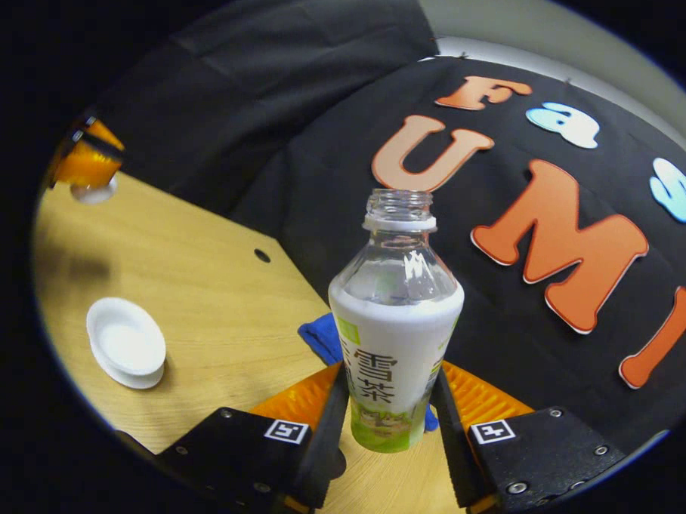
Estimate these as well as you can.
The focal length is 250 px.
Prompt: How far away does the labelled bottle near (394, 337) sit from the point where this was shot?
(a) 2.8 inches (b) 6.0 inches
Response: (a)

Prompt: How far back is the surface at (259, 226) relative to the surface at (373, 333), as seen by the camera?
(a) 26.0 inches (b) 6.4 inches (c) 12.8 inches
Response: (a)

Prompt: Give me the difference in range between the surface at (515, 146) and the surface at (458, 298), the first being farther.
(a) 11.9 inches (b) 6.5 inches (c) 21.6 inches (d) 39.1 inches
Response: (a)

